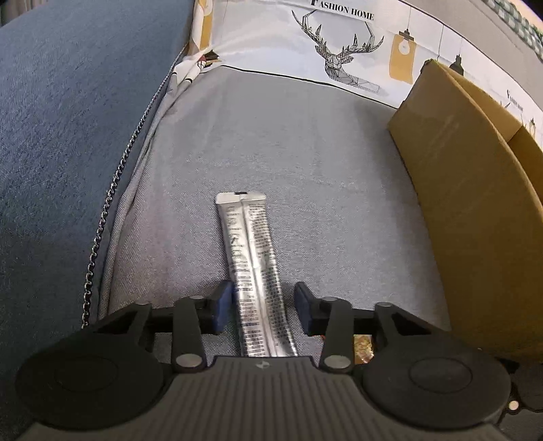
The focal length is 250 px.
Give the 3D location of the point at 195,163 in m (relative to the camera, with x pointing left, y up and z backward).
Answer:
(0.063, 0.058, -0.221)

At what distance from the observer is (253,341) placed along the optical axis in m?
0.135

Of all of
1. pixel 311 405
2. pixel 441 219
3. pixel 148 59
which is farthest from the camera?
pixel 441 219

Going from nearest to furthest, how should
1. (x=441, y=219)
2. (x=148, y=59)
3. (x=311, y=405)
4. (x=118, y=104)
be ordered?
(x=311, y=405)
(x=118, y=104)
(x=148, y=59)
(x=441, y=219)

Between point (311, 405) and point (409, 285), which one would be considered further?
point (409, 285)

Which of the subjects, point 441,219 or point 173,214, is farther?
point 441,219

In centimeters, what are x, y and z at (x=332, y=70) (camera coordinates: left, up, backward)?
(-12.4, 28.6, -38.8)

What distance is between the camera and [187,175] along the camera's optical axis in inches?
8.34

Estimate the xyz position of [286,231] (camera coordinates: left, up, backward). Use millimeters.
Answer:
(-18, -4, -200)

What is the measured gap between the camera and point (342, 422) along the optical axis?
4.0 centimetres

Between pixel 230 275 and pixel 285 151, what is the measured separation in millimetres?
147

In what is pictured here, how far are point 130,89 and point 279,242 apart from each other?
0.172 m

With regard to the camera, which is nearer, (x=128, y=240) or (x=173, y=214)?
(x=128, y=240)

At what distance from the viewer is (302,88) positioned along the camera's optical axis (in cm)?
32.3

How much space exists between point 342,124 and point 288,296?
23.7 cm

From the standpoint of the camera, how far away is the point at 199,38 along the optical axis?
284mm

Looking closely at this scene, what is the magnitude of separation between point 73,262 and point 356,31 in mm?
557

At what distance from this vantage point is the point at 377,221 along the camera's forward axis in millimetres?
224

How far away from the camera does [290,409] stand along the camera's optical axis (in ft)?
0.147

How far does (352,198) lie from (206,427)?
0.225 meters

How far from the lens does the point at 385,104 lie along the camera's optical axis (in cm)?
35.1

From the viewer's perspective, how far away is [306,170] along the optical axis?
0.239 m

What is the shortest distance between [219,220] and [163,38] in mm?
214
